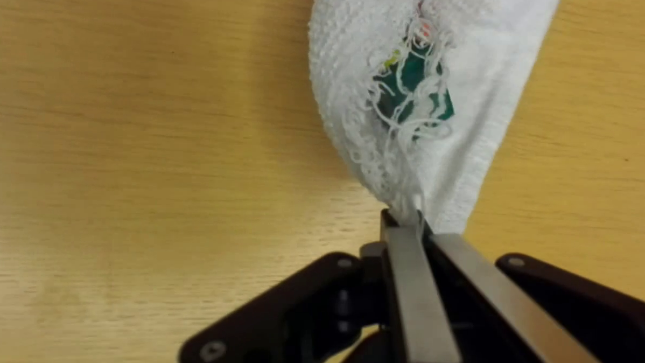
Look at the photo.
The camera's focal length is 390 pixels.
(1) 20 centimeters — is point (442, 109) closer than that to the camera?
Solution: yes
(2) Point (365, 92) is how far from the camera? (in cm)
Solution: about 14.0 centimeters
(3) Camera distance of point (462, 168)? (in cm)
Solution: about 13.7 centimeters
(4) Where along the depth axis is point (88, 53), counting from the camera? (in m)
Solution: about 0.201 meters
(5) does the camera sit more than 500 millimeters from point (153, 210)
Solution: no
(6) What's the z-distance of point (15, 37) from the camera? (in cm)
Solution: about 19.5 centimeters
